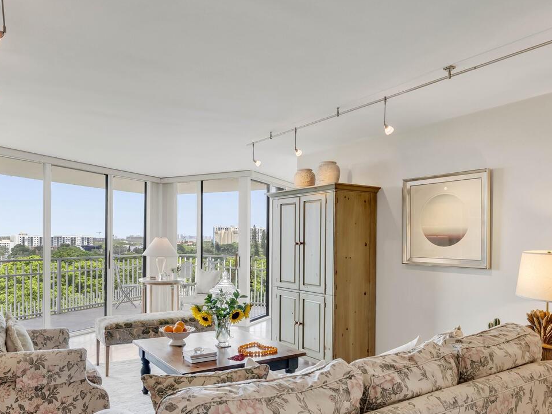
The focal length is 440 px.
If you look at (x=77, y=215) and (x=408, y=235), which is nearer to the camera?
(x=408, y=235)

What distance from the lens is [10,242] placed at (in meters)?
4.98

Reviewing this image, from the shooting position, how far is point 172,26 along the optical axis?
7.36 ft

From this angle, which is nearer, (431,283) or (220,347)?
(220,347)

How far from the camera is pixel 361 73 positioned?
2.89 m

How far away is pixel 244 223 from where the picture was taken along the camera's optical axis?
6.56 metres

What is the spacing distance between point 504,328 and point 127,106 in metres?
2.92

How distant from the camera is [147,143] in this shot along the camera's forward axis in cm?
472

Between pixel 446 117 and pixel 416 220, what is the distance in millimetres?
895

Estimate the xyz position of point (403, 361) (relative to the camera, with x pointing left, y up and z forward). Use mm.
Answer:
(-482, -593, 1682)

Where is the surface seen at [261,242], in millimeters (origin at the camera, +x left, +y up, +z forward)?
(241, -567, 6907)

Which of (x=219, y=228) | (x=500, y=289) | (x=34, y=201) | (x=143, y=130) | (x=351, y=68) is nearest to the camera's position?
(x=351, y=68)

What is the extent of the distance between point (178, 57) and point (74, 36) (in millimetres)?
561

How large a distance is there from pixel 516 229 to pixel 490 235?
0.19 metres

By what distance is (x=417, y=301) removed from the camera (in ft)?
13.2

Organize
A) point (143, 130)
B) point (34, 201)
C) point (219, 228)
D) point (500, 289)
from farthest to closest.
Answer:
point (219, 228) > point (34, 201) > point (143, 130) > point (500, 289)

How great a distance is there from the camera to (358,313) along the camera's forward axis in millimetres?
4215

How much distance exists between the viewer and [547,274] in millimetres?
2766

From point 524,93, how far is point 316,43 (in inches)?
69.4

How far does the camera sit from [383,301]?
430cm

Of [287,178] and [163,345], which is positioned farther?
[287,178]

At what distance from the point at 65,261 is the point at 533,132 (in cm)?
528

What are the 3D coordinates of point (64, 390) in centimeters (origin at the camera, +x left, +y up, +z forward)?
(132, -114, 257)
